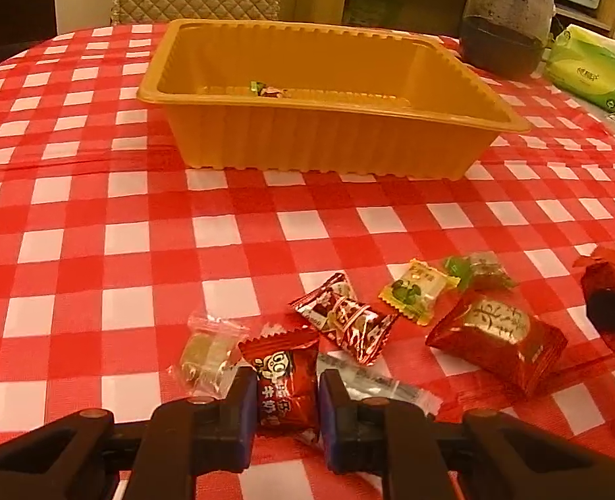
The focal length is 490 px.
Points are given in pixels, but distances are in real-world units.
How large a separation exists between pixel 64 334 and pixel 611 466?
23.6 centimetres

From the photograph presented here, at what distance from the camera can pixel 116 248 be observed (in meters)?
0.276

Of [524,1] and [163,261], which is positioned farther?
[524,1]

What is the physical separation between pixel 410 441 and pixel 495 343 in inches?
6.19

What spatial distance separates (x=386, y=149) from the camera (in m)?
0.344

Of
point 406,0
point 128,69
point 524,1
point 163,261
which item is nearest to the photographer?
point 163,261

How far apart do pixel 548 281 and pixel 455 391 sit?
12.6 centimetres

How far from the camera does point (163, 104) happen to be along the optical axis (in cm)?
28.0

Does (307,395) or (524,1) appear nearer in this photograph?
(307,395)

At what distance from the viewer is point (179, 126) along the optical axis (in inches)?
12.05

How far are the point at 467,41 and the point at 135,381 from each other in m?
0.630

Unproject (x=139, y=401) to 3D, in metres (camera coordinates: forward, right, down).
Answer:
(0.205, -0.075, 0.068)

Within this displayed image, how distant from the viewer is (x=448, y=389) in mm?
231

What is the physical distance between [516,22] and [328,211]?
18.05 inches

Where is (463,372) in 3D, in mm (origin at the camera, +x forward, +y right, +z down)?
(239, 81, 63)

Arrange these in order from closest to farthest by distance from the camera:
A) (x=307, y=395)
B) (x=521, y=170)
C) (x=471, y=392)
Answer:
(x=307, y=395)
(x=471, y=392)
(x=521, y=170)

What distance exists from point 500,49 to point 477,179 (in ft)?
1.060

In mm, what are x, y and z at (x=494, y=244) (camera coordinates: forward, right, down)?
(328, 131, -5)

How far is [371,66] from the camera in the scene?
0.475 metres

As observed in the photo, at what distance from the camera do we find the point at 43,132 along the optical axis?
36.7cm

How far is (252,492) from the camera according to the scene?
179mm

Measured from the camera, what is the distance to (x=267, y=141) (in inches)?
12.85

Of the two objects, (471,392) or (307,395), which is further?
(471,392)
